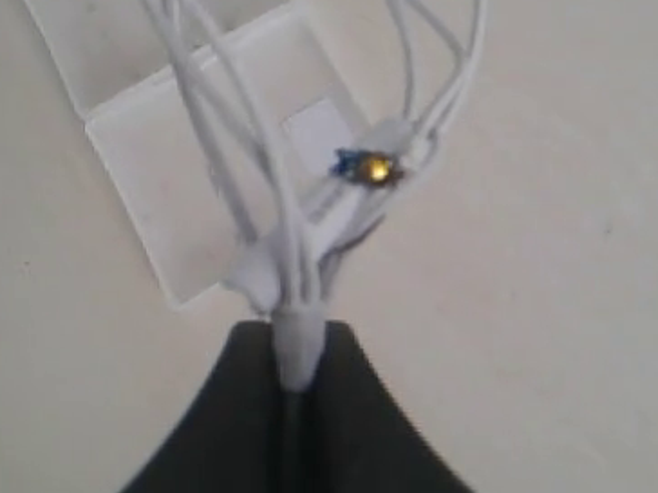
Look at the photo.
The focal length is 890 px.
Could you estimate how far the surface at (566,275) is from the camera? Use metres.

0.363 m

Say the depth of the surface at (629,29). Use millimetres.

383 mm

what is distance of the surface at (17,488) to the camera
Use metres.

0.365 m

